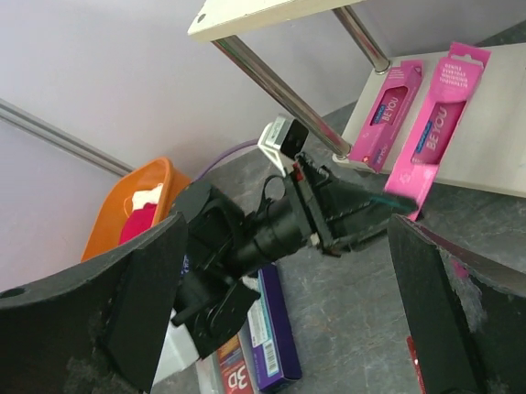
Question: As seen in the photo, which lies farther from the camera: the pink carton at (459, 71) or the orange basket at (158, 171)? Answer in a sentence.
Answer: Ranking the pink carton at (459, 71) and the orange basket at (158, 171) by depth, the farther comes out as the orange basket.

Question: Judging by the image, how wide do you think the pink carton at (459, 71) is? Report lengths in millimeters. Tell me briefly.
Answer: Edge to edge, the pink carton at (459, 71) spans 35 mm.

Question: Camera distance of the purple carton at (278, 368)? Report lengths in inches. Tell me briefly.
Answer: The depth of the purple carton at (278, 368) is 19 in.

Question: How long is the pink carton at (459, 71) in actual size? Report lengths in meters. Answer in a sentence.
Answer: At full length, the pink carton at (459, 71) measures close to 0.15 m.

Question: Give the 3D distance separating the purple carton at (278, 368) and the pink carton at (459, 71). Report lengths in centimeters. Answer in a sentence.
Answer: The estimated distance from the pink carton at (459, 71) to the purple carton at (278, 368) is 42 cm.

